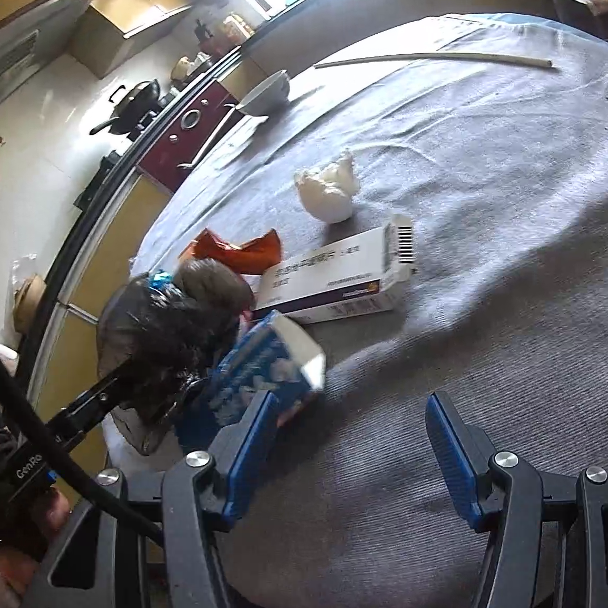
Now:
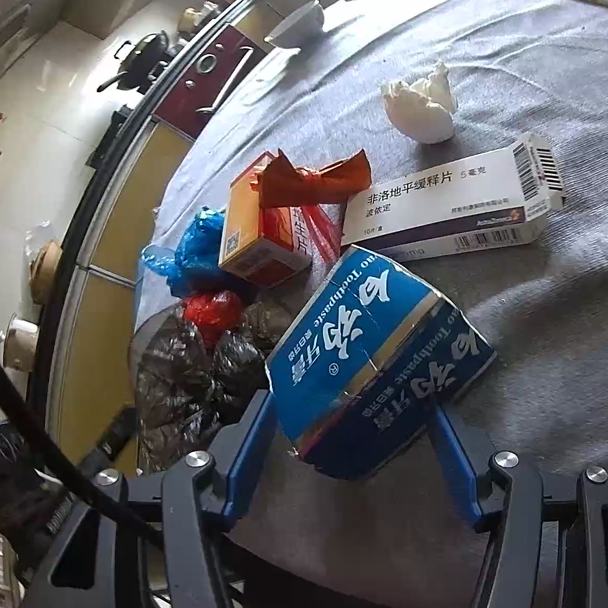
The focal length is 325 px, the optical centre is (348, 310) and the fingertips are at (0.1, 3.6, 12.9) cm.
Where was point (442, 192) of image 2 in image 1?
[325, 268]
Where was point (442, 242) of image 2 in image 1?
[319, 310]
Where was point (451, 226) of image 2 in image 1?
[326, 297]
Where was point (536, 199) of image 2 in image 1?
[388, 273]
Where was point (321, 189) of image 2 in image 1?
[241, 263]
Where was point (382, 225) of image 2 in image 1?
[280, 295]
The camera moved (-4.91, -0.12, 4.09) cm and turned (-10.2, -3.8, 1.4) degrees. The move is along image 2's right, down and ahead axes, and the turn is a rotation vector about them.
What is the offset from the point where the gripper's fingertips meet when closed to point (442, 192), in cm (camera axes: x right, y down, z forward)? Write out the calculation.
In image 1: (325, 268)
Lens distortion: too large to triangulate
Depth by eye ~ 14.8 cm
Right of the camera ~ 4.7 cm
Down from the camera ~ -5.8 cm
From the fingertips = (right, down, depth) - fingertips = (4.7, -5.8, 14.8) - (0.1, 3.6, 12.9) = (4.6, -9.4, 1.9) cm
Between the fingers? no
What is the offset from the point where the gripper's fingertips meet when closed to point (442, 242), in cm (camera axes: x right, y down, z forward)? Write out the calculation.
In image 1: (319, 310)
Lens distortion: small
Without the rotation = (319, 310) rotated by (10.2, 3.8, -1.4) degrees = (340, 252)
Parallax in x = 340 - 442 = -102 px
Pixels from centre = 340 - 348 = -8 px
Depth = (focal length * move right - pixels from centre * move ahead) / parallax = (325 * (-4.91) - (-8) * 4.09) / (-102) = (-1595.75 - (-32.72)) / (-102) = -1563.03 / (-102) = 15.3 cm
Right of the camera ~ 4.7 cm
Down from the camera ~ -3.4 cm
From the fingertips = (right, down, depth) - fingertips = (4.7, -3.4, 15.3) - (0.1, 3.6, 12.9) = (4.6, -7.0, 2.4) cm
Between the fingers? no
